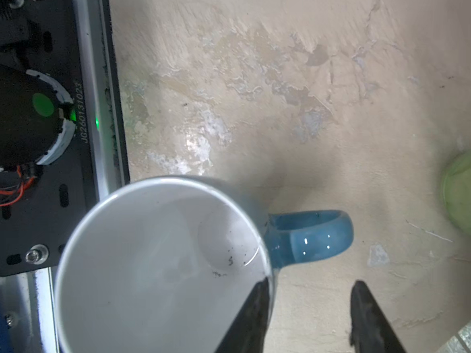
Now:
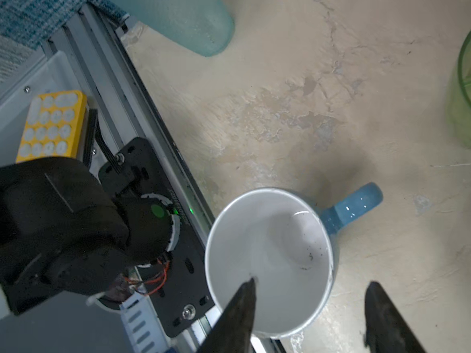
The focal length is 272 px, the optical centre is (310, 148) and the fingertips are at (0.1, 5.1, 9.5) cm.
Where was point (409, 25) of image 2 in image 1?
[456, 56]
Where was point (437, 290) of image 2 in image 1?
[351, 352]
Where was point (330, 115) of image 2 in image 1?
[326, 106]
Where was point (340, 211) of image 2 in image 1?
[295, 243]
